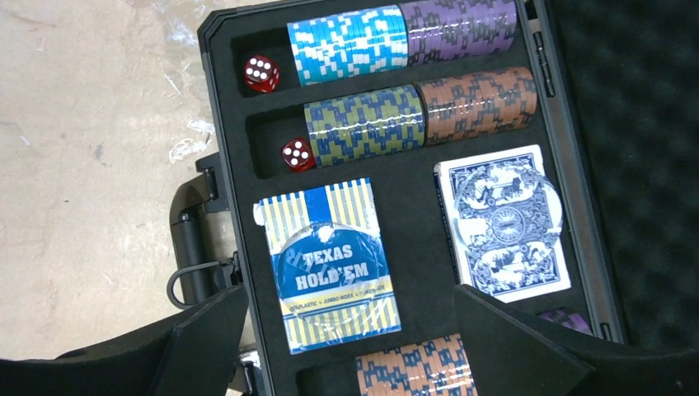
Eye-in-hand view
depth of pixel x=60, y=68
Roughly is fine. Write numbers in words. Twenty-seven centimetres.
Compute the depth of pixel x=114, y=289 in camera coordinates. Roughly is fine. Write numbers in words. Twenty-six centimetres.
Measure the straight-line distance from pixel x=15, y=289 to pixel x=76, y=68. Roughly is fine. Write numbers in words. Seventeen centimetres.
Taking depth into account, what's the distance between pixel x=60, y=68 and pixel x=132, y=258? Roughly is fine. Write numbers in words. Fifteen centimetres.
